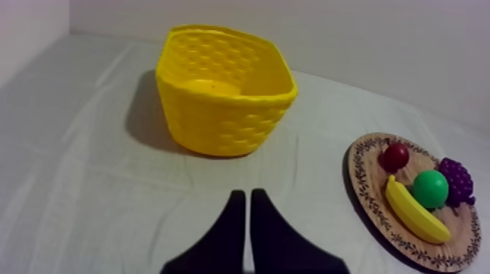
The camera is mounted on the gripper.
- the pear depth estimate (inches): 15.0
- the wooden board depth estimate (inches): 16.8
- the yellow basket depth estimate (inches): 14.0
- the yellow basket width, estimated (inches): 6.8
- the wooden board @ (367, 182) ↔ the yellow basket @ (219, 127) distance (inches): 10.1
